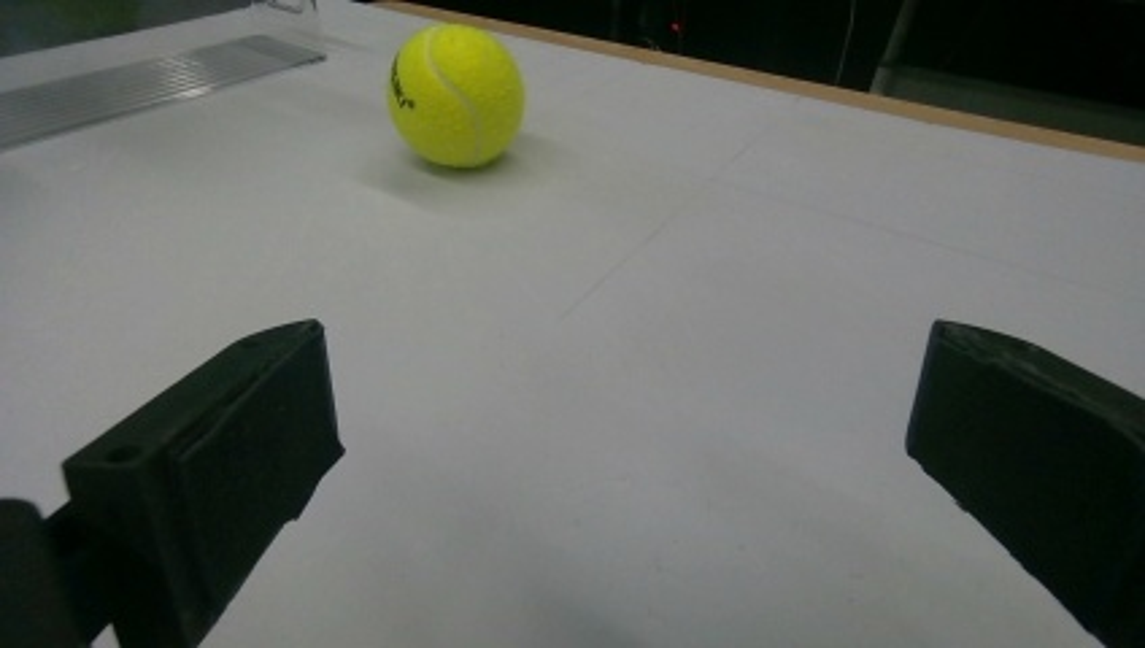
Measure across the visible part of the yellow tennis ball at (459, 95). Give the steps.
Physical size ≈ 6.0 cm
Endpoints: (390, 95), (522, 95)
Size in pixels = 522 - 390 = 132 px
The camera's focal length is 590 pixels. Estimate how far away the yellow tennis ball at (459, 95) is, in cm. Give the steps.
Distance = focal length · physical size / size in pixels = 590 · 6.0 / 132 = 26.8 cm
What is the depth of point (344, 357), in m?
0.194
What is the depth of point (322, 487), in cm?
15.6
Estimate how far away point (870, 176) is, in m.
0.301
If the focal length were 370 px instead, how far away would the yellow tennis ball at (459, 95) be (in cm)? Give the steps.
Distance = focal length · physical size / size in pixels = 370 · 6.0 / 132 = 16.8 cm
